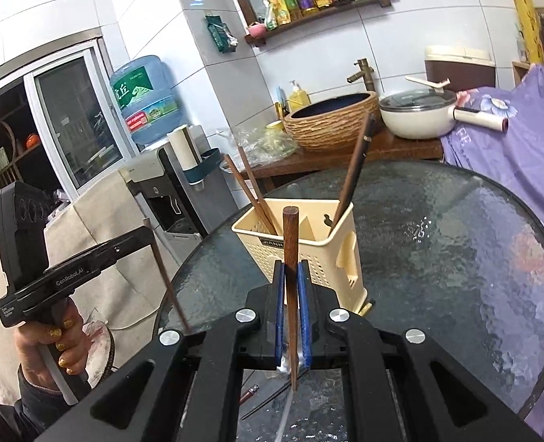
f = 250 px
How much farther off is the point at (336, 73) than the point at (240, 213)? The gap is 11.1 inches.
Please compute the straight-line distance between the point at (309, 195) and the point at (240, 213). It comes to 8.3 inches.
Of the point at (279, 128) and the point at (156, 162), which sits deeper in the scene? the point at (279, 128)
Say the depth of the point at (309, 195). Its depth is about 25.8 inches.
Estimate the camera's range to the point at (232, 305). It's 16.8 inches away.
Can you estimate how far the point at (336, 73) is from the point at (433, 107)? Somewhere around 24.2 inches.
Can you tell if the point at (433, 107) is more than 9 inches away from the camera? Yes
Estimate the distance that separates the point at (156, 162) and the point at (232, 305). That's roughly 28.4 inches.
